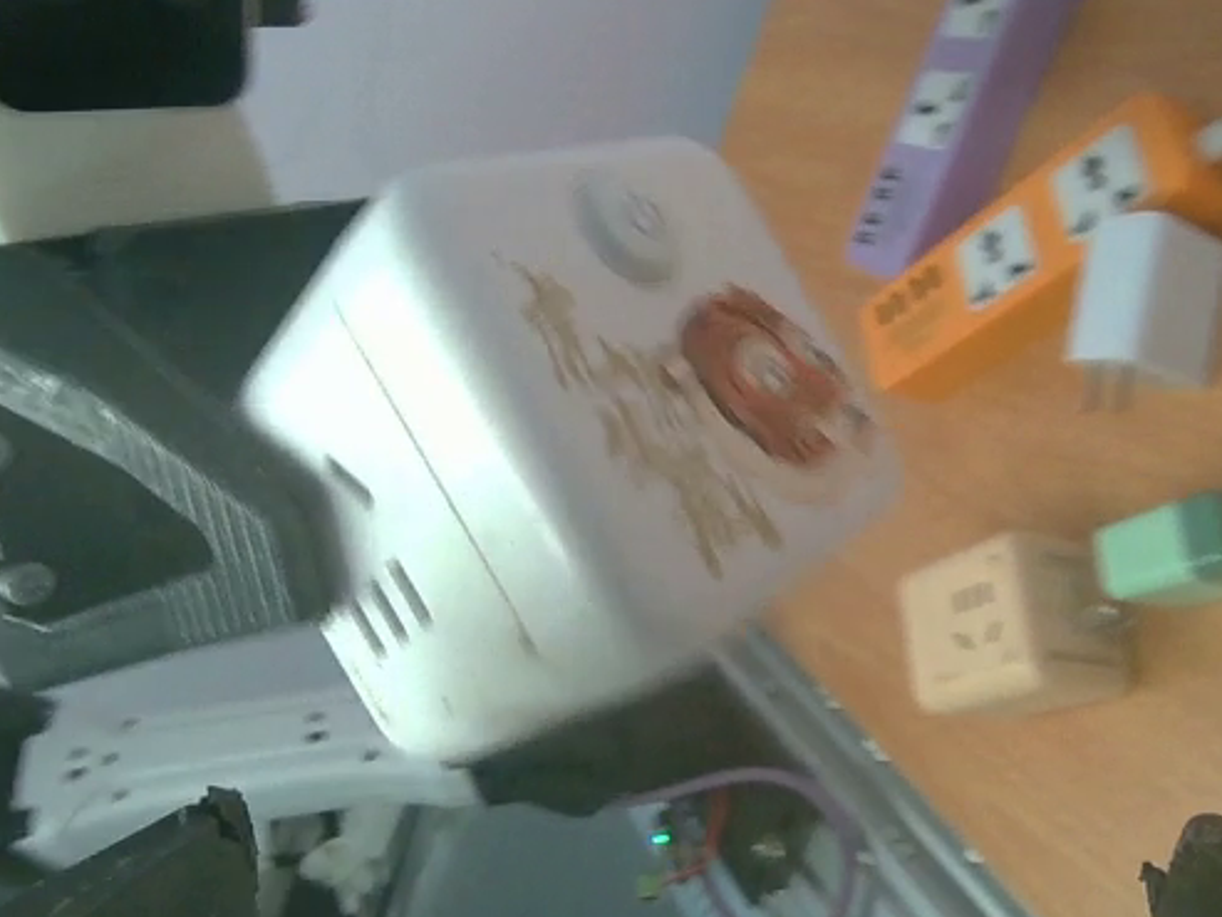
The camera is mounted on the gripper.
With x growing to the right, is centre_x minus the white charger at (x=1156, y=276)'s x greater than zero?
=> No
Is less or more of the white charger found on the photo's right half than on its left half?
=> More
